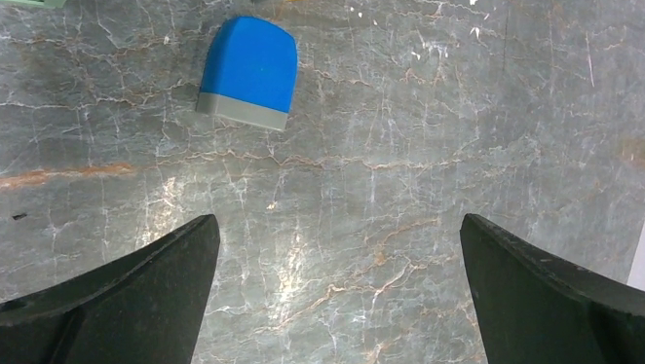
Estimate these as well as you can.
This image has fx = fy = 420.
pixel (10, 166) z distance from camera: 18 centimetres
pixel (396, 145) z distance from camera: 30 centimetres
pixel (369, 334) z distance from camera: 33 centimetres
